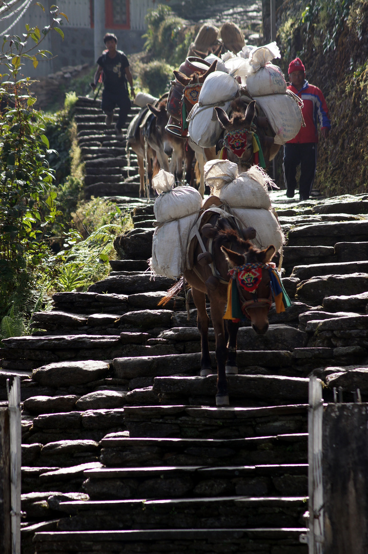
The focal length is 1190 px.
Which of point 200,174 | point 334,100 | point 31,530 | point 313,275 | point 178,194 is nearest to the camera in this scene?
point 31,530

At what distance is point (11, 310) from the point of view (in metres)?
16.5

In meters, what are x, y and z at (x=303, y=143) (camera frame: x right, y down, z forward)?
(2.11, -2.36, 20.94)

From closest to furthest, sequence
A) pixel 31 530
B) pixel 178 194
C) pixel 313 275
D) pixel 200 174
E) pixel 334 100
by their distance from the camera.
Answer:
1. pixel 31 530
2. pixel 178 194
3. pixel 313 275
4. pixel 200 174
5. pixel 334 100

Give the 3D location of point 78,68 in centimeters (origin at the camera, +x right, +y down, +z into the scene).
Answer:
(-487, -960, 5481)

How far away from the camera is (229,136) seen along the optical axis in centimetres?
1480

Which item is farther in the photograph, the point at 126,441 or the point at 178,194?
the point at 178,194

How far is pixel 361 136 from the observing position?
2264cm

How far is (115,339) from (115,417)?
246 cm

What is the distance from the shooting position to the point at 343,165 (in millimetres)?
23844

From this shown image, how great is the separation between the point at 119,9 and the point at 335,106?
35888mm

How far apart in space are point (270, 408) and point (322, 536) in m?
3.85

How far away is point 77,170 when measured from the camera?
32594mm

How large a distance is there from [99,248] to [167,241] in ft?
27.9

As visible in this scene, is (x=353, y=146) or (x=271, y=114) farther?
(x=353, y=146)

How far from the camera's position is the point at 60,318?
48.3ft

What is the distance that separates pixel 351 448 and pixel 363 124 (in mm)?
17007

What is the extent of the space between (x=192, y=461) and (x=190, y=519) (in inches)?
32.6

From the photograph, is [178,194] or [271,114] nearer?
[178,194]

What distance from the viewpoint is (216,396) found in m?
10.6

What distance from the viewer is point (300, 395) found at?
10.5 metres

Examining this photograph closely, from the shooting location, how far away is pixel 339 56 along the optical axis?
25250 millimetres

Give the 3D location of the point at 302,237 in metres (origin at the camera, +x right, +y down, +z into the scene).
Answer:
(1.61, -0.54, 16.16)
